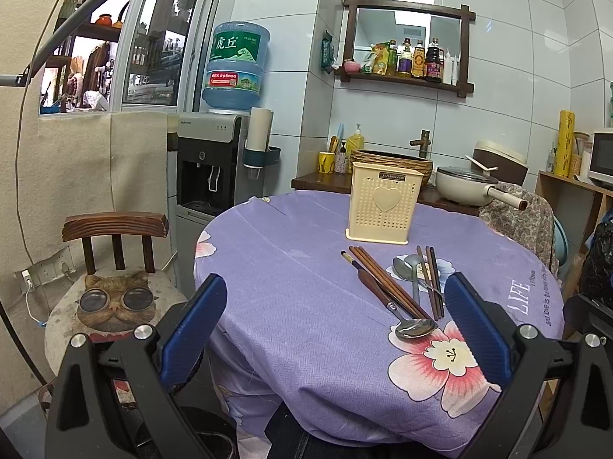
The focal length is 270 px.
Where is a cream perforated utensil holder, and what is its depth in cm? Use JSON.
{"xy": [383, 192], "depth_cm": 52.6}
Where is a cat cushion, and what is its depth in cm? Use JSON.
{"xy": [131, 299], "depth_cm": 36.7}
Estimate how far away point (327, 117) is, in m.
1.456
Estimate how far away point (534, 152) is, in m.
1.230
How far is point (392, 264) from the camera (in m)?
0.461
